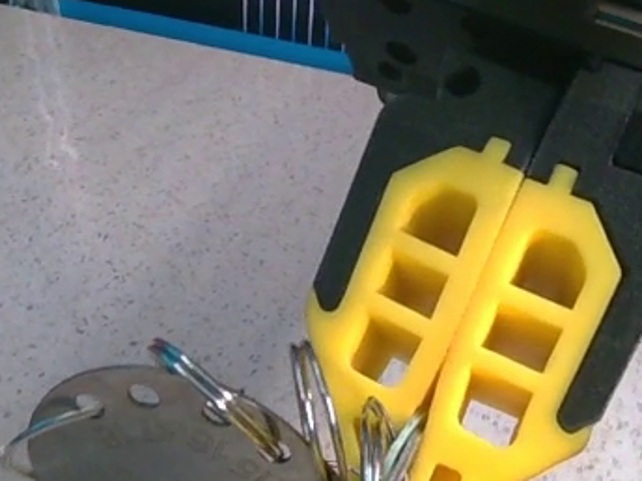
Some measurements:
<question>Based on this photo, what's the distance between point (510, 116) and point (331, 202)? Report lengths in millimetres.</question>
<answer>404</answer>
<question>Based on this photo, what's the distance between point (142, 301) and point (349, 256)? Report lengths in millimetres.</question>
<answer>326</answer>
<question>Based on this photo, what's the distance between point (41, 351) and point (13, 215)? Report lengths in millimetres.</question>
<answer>135</answer>
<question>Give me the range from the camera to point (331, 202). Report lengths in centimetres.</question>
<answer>52.0</answer>
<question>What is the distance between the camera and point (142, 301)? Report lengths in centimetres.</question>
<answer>42.7</answer>
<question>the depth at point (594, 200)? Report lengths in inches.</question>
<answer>4.2</answer>
